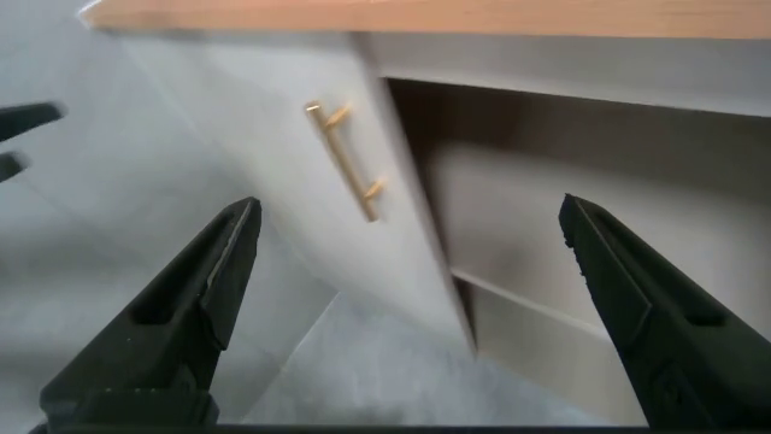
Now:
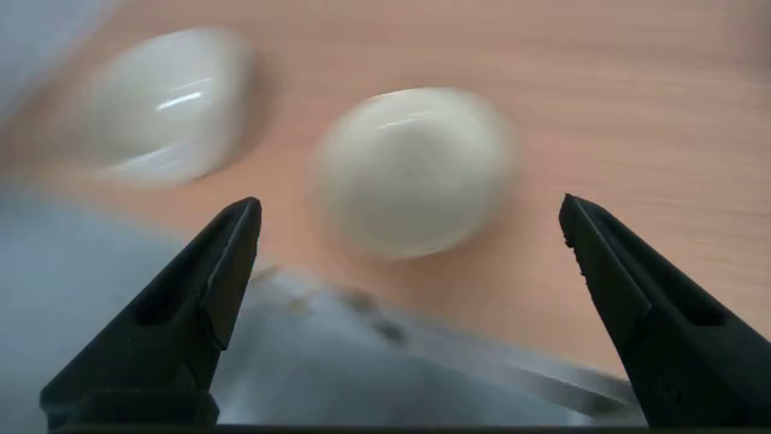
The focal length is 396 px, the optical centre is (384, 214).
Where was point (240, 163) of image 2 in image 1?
out of view
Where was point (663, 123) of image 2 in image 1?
out of view
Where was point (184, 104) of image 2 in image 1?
out of view
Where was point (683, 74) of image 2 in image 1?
out of view
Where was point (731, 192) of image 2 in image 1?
out of view
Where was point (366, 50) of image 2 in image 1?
out of view
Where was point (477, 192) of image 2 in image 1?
out of view
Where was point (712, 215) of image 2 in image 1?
out of view
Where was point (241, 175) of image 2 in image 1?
out of view
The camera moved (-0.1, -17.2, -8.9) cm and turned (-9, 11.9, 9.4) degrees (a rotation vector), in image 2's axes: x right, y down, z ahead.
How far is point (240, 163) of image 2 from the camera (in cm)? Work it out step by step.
Match in image 1: out of view, so can't triangulate
Depth ≈ 32.2 cm
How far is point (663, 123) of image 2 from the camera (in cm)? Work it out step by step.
Match in image 1: out of view, so can't triangulate
Depth ≈ 26.3 cm
